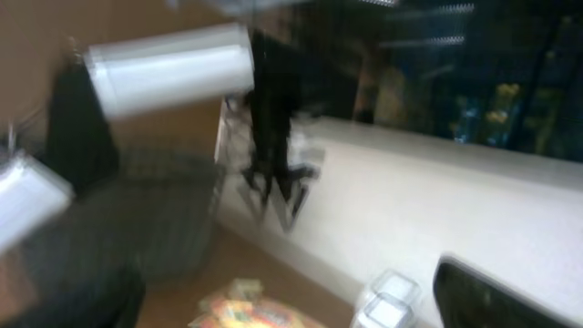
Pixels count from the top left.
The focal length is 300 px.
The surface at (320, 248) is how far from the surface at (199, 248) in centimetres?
34 centimeters

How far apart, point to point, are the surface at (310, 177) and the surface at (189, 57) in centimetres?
24 centimeters

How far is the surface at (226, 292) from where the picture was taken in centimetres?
64 centimeters

